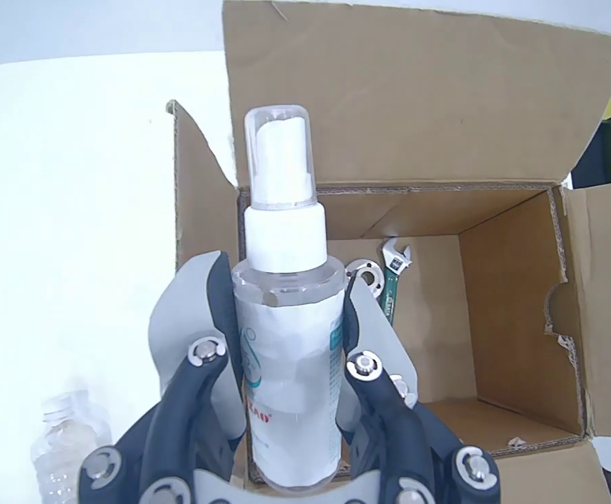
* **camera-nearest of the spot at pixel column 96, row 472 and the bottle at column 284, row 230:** spot at pixel column 96, row 472
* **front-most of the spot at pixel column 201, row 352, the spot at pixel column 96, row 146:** spot at pixel column 201, row 352
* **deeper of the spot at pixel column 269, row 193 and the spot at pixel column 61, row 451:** spot at pixel column 61, row 451
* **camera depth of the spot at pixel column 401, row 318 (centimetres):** 36
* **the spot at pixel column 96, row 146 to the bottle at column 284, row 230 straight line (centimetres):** 42
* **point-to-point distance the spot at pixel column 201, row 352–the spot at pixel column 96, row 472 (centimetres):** 3
